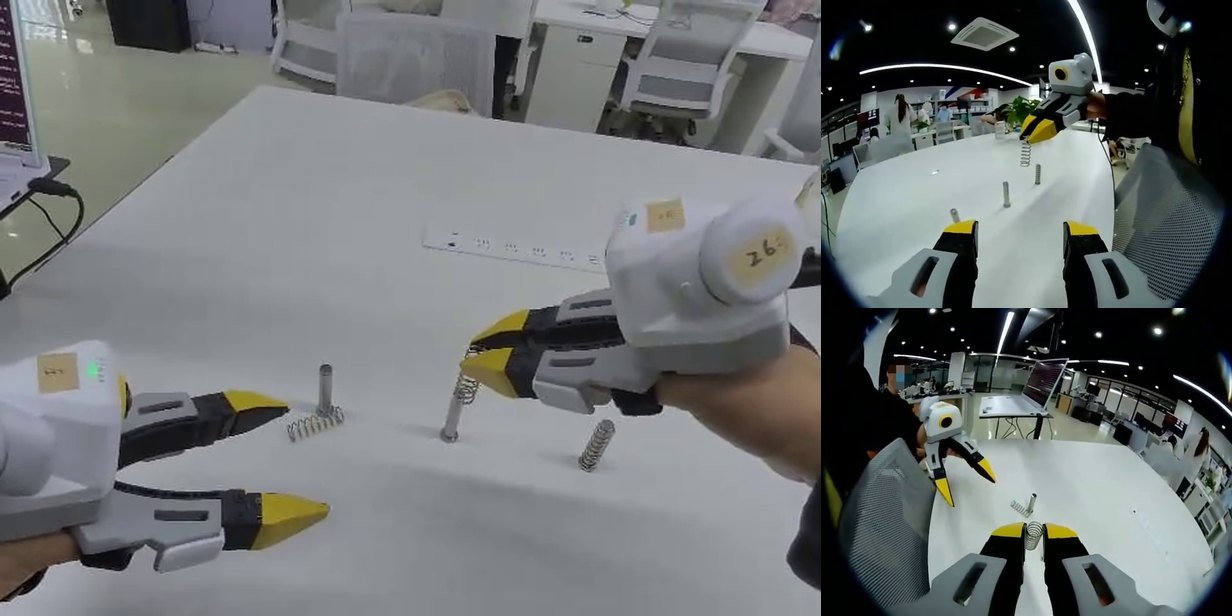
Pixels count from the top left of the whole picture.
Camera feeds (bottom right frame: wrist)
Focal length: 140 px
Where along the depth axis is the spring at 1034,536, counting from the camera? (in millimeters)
~118 mm

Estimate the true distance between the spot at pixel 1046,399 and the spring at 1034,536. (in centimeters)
~48.3 cm

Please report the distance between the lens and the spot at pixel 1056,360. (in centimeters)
~44.5 cm

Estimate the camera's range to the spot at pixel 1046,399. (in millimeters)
~475 mm

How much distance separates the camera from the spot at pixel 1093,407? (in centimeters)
~468.3 cm

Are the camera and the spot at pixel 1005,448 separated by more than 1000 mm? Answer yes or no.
no

